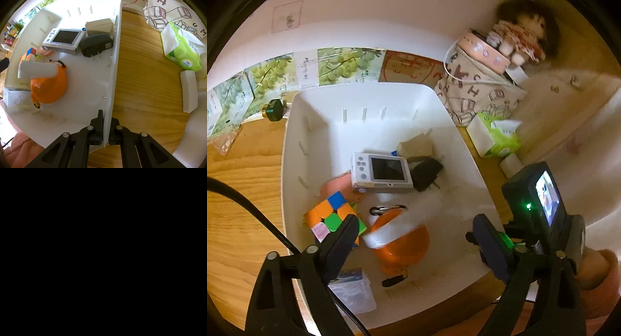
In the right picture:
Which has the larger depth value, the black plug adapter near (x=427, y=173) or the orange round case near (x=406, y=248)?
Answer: The farther one is the black plug adapter.
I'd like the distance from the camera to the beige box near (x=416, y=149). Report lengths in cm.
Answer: Approximately 27.2 cm.
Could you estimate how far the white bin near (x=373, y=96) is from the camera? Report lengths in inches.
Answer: Roughly 9.5 in from the viewpoint.
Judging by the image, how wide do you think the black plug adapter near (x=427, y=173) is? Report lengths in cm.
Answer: That'd be about 3.7 cm.
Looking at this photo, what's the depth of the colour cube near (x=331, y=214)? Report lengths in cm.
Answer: The camera is 15.1 cm from the colour cube near (x=331, y=214).
